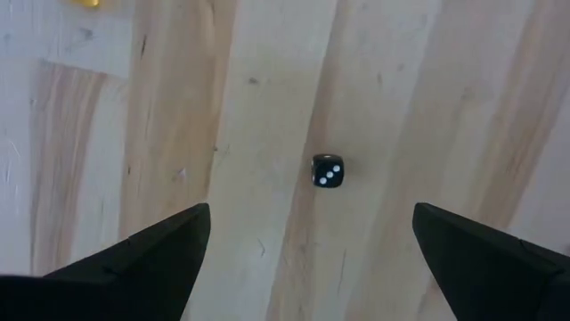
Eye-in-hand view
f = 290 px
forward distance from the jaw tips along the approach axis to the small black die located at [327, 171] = 3 centimetres.
